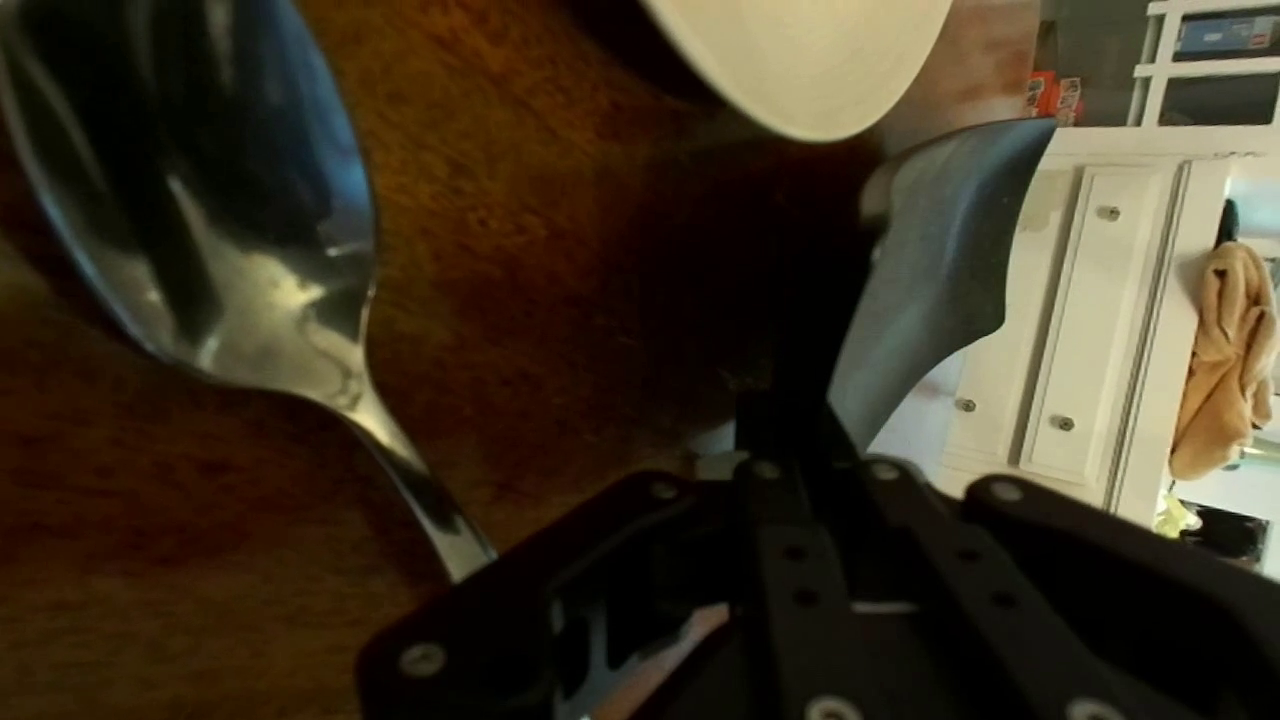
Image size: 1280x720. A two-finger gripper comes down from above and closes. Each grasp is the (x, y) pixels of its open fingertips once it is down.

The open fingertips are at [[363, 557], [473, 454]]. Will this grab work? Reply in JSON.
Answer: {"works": true}

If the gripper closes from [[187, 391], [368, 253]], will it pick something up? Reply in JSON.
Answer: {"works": false, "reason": "misses"}

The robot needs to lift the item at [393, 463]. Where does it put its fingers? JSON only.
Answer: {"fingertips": [[338, 545], [470, 426]]}

